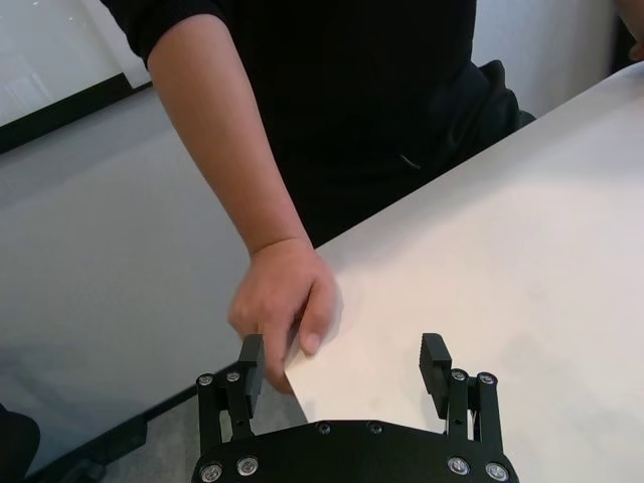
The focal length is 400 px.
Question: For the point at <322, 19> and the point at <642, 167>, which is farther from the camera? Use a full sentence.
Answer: Ranking the point at <322, 19> and the point at <642, 167> by depth, the farther comes out as the point at <322, 19>.

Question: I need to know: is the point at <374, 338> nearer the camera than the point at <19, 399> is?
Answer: yes

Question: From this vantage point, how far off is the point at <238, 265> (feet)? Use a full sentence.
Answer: The photo places the point at <238, 265> at a depth of 4.8 ft.

